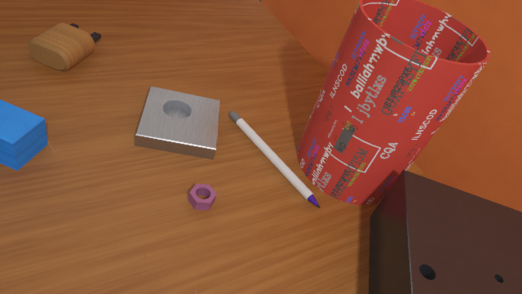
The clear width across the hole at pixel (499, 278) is 5 mm.
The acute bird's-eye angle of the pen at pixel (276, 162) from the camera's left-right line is 51 deg.
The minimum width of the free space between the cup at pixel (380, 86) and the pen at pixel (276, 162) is 12 mm.
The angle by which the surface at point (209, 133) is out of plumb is 90 deg.
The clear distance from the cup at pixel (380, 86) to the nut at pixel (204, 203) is 82 mm.
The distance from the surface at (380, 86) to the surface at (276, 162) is 106 mm.
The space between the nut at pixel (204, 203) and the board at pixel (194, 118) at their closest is 34 mm.
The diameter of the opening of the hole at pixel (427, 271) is 9 mm.
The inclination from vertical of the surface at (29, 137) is 0 deg.
